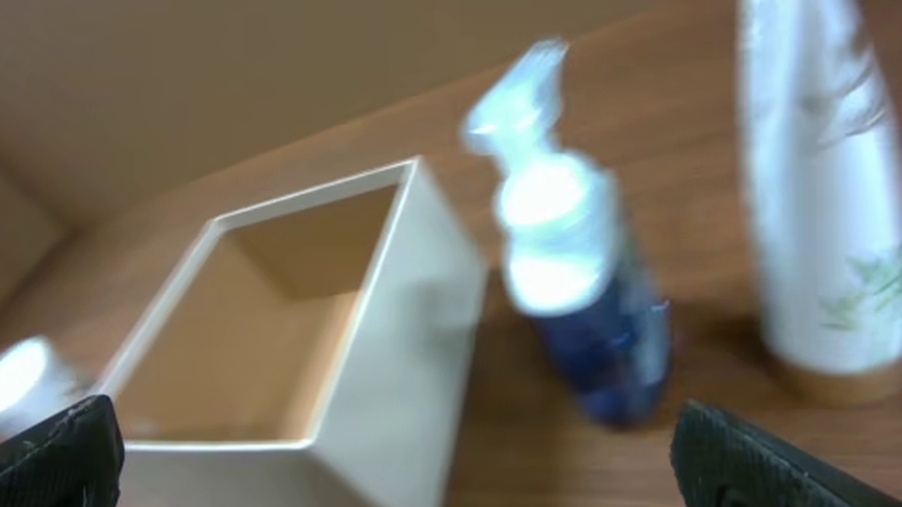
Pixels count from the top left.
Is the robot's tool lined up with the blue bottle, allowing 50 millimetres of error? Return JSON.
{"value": false}
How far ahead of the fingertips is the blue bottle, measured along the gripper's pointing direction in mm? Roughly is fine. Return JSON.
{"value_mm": 119}
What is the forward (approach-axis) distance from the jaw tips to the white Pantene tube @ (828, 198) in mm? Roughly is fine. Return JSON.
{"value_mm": 95}
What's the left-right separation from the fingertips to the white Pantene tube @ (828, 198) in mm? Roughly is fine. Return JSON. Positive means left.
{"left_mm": -130}
